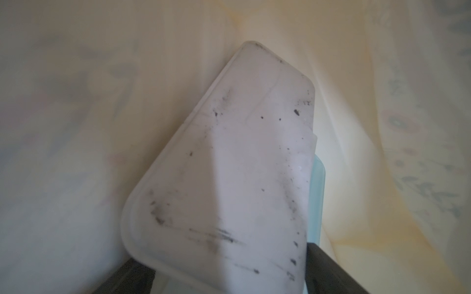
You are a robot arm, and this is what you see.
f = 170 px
**I want to know how far the whitish pencil case located at (229,178) is from the camera.**
about 8.3 cm

**What's the approach-axis offset to the scuffed white plastic pencil case located at (242,165) from the fingertips?**
about 1.4 cm

**Seen from my wrist camera, is the scuffed white plastic pencil case located at (242,165) above or below my line, and how far?**
up: 4.3 cm

